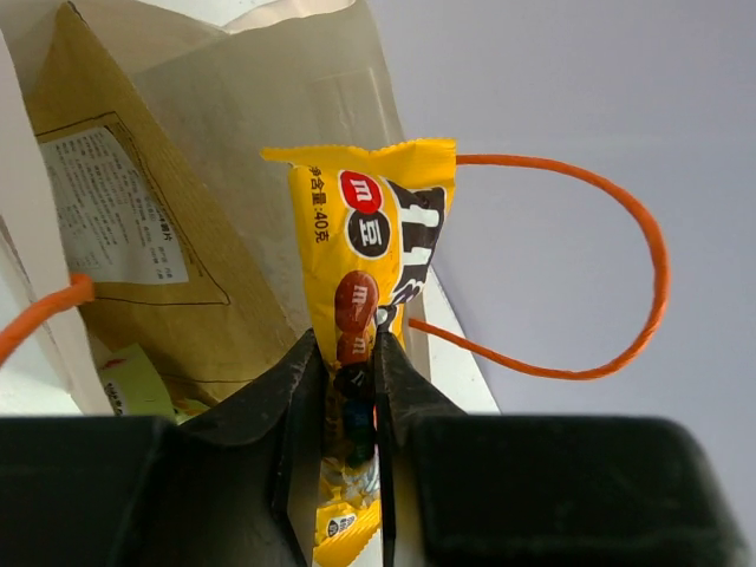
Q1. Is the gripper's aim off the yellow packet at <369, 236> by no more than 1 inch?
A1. No

